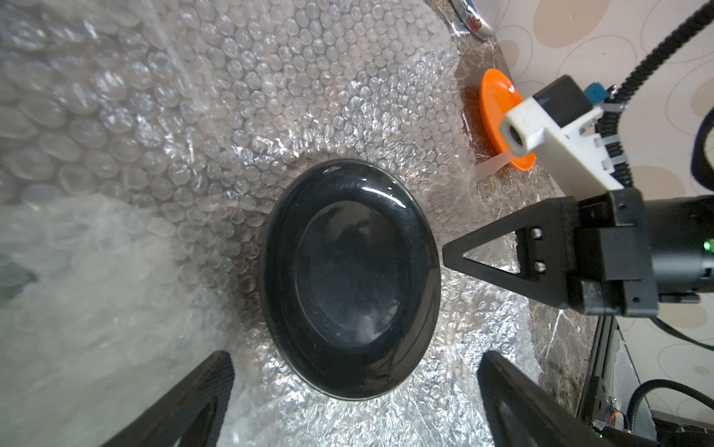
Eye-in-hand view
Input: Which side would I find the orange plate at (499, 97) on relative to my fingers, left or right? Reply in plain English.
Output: Relative to the gripper, the orange plate at (499, 97) is on the right.
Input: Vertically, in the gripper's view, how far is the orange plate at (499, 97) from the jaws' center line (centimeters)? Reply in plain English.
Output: To line the gripper up with the orange plate at (499, 97) in its own frame, it must move 7.7 centimeters up.
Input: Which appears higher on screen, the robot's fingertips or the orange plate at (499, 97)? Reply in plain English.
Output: In the image, the orange plate at (499, 97) appears higher than the robot's fingertips.
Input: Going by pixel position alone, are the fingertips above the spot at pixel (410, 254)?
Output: No.
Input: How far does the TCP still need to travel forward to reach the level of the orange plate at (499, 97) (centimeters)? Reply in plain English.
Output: Moving straight along its axis, the tool tip reaches the level of the orange plate at (499, 97) after 36.2 centimeters.
